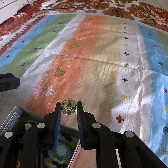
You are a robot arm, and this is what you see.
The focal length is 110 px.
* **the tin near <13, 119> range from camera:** 169 mm.
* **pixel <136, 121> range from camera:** 213 mm.
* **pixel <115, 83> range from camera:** 277 mm.
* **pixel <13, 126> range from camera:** 169 mm.
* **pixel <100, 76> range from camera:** 295 mm.
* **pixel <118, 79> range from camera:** 285 mm.
